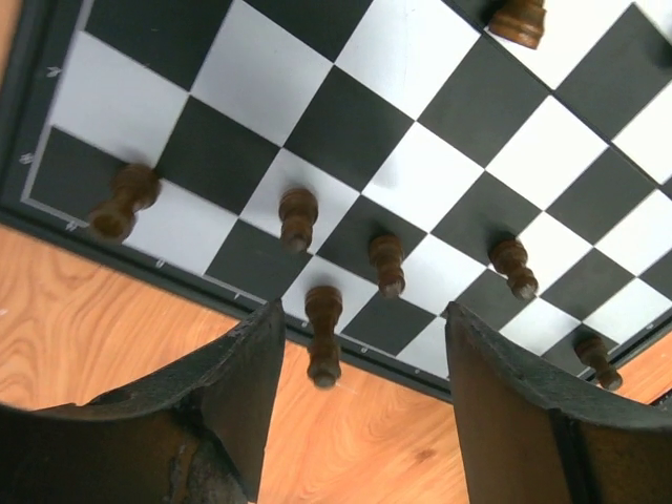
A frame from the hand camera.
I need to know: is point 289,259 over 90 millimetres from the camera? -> Yes
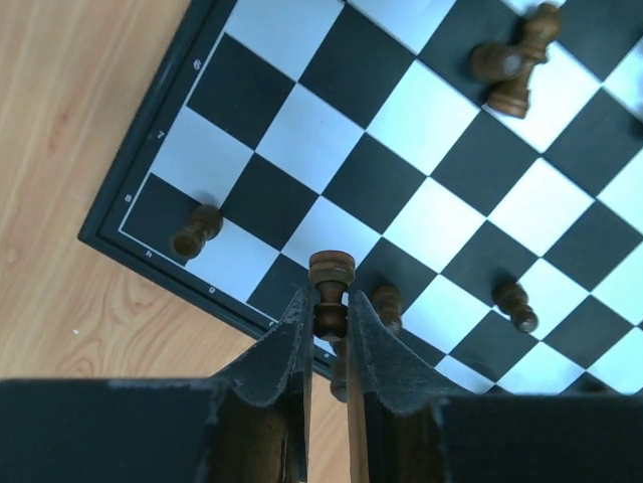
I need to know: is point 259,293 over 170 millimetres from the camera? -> Yes
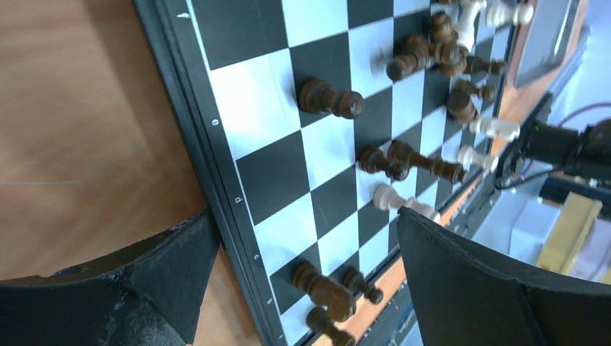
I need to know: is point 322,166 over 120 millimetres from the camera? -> Yes
